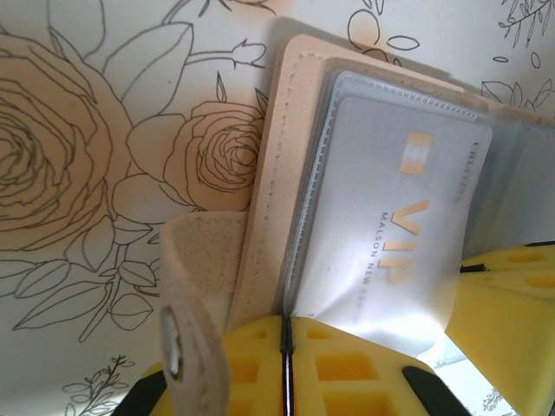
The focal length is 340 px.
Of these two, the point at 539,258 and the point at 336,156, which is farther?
the point at 539,258

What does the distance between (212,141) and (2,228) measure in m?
0.042

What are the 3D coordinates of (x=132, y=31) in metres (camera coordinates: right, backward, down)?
(-0.027, -0.061, -0.032)

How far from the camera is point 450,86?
3.90 inches

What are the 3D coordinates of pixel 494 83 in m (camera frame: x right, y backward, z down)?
(0.070, -0.109, -0.041)

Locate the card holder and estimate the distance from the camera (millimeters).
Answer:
(270, 173), 78 millimeters

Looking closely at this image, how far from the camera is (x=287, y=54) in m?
0.072

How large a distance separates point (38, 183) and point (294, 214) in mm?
53

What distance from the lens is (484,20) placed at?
0.098m

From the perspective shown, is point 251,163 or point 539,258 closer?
point 251,163

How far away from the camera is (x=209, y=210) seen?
7.8 cm

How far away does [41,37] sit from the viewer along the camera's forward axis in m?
0.056

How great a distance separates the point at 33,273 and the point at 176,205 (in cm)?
3.1

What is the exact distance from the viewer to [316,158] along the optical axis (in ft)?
0.263

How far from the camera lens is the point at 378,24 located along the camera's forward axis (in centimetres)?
8.3

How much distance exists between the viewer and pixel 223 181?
0.078m

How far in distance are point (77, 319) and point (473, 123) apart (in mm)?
114
